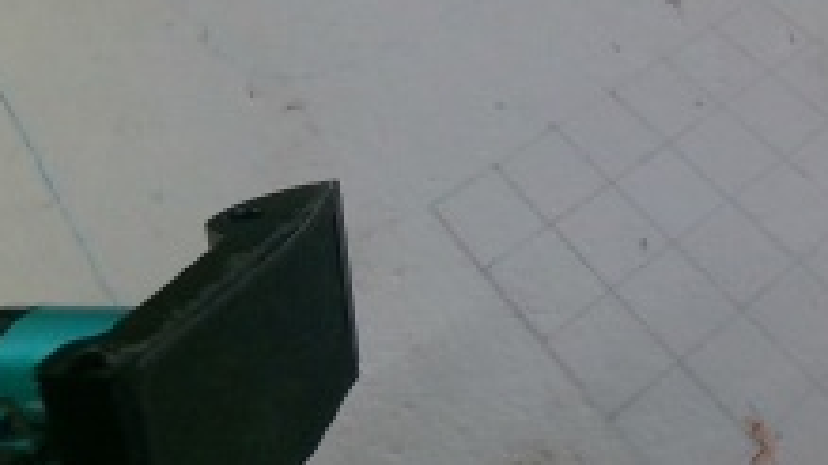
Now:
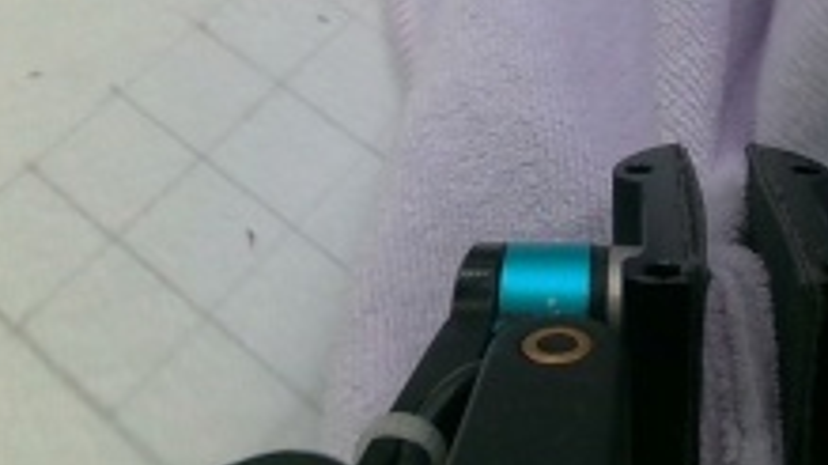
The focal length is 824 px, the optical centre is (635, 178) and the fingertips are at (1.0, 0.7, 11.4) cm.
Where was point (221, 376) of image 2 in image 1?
[619, 332]
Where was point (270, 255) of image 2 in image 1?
[655, 258]
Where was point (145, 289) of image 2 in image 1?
[569, 263]
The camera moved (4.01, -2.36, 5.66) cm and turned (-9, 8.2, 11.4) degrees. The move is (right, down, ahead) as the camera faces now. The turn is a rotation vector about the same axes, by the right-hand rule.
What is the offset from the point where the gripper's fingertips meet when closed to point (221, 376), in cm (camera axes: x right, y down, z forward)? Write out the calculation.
Match in image 1: (619, 332)
Lens distortion: small
Corrected for the turn = (619, 332) rotated by (9, -8.2, -11.4) degrees = (520, 214)
Parallax in x = 520 − 221 = 299 px
Pixels from centre = 520 − 635 = -115 px
Depth = (focal length × move right − pixels from centre × move ahead) ÷ parallax = (824 × 4.01 − (-115) × 5.66) ÷ 299 = (3304.24 − (-650.9)) ÷ 299 = 3955.14 ÷ 299 = 13.2 cm
Right of the camera = (x − centre x) × depth ÷ focal length = (221 − 635) × 13.2 ÷ 824 = -6.6 cm
Down from the camera = (y − centre y) × depth ÷ focal length = (376 − 178) × 13.2 ÷ 824 = 3.2 cm
Offset = (right, down, depth) − fingertips = (-6.6, 3.2, 13.2) − (1.0, 0.7, 11.4) = (-7.6, 2.5, 1.8) cm
Would the fingertips close on that exact spot? no
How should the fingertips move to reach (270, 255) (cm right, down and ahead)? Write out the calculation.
Match in image 1: (655, 258)
Lens distortion: small
Corrected for the turn = (655, 258) rotated by (9, -8.2, -11.4) degrees = (540, 135)
Parallax in x = 540 − 270 = 270 px
Pixels from centre = 540 − 635 = -95 px
Depth = (focal length × move right − pixels from centre × move ahead) ÷ parallax = (824 × 4.01 − (-95) × 5.66) ÷ 270 = (3304.24 − (-537.7)) ÷ 270 = 3841.94 ÷ 270 = 14.2 cm
Right of the camera = (x − centre x) × depth ÷ focal length = (270 − 635) × 14.2 ÷ 824 = -6.3 cm
Down from the camera = (y − centre y) × depth ÷ focal length = (255 − 178) × 14.2 ÷ 824 = 1.3 cm
Offset = (right, down, depth) − fingertips = (-6.3, 1.3, 14.2) − (1.0, 0.7, 11.4) = (-7.3, 0.6, 2.8) cm
Would the fingertips close on that exact spot? no
